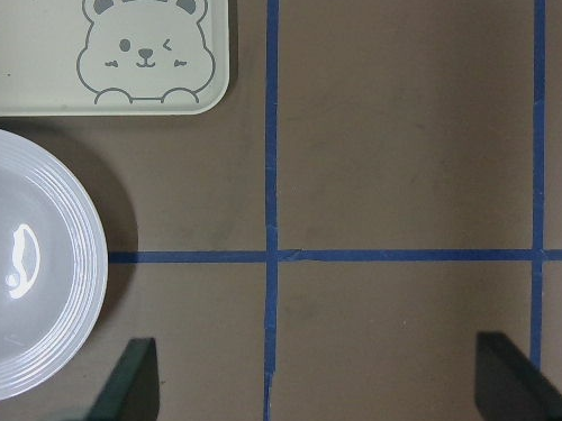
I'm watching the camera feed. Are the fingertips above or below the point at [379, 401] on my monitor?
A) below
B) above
B)
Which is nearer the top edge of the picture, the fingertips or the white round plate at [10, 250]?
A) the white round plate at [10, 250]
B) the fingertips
A)
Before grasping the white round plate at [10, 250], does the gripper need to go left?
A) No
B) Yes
B)
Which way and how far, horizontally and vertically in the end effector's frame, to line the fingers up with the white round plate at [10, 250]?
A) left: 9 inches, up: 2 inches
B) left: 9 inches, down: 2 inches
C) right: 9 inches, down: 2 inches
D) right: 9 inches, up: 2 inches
B)
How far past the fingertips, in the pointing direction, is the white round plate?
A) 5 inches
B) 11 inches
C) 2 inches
B)
